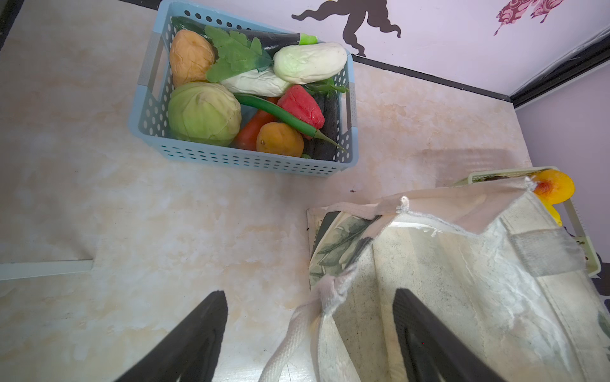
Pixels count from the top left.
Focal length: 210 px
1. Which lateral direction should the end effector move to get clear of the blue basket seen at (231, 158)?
Right.
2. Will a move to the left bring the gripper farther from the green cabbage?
No.
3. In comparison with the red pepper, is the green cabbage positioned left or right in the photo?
Left.
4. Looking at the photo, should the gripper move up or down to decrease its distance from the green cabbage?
Up.
